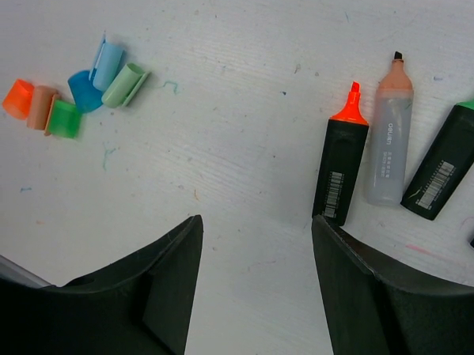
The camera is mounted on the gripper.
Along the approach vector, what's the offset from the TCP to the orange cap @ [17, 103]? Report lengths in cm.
The orange cap @ [17, 103]: 15.3 centimetres.
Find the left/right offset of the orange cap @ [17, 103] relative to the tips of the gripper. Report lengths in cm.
That's 22.9 centimetres left.
